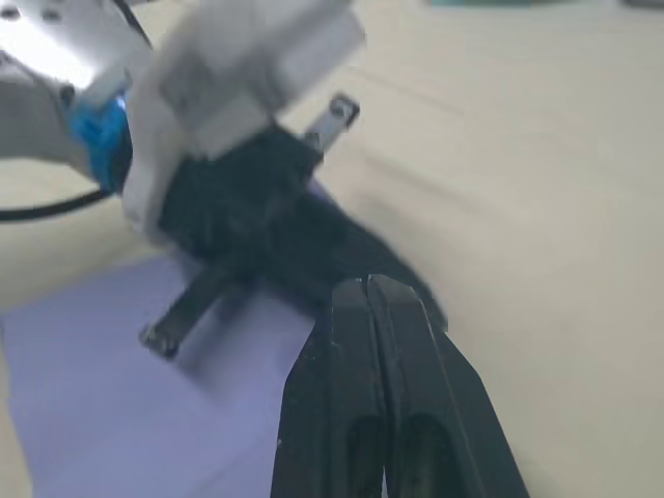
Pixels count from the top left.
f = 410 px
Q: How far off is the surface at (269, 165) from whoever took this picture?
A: ~13.3 cm.
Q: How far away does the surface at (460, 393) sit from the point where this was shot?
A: ~6.1 cm.
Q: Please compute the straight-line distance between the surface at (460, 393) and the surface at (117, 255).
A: ~18.6 cm.
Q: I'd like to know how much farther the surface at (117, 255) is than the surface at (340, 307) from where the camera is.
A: ~12.3 cm.
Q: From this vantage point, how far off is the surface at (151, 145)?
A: ~11.8 cm.
